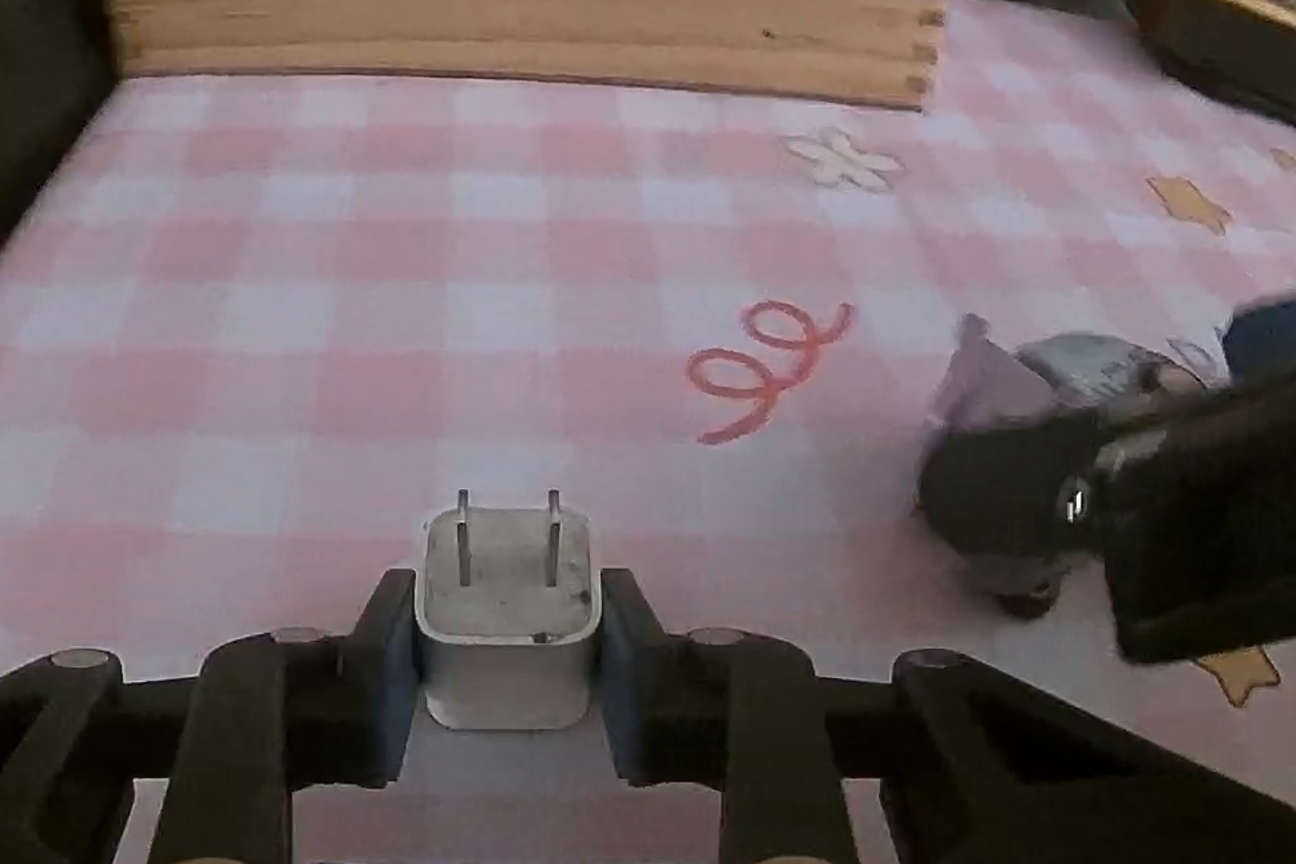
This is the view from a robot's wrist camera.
[request] will need to grip the white plug adapter located at (506, 641), how wide is it
Reply in plain English.
[reply] Width-wise, the white plug adapter located at (506, 641) comes in at 2.4 centimetres.
[request] Depth of the pink checked tablecloth located at (405, 270) from the viewer? Reply in plain English.
[reply] The camera sees the pink checked tablecloth located at (405, 270) at a depth of 24.7 centimetres.
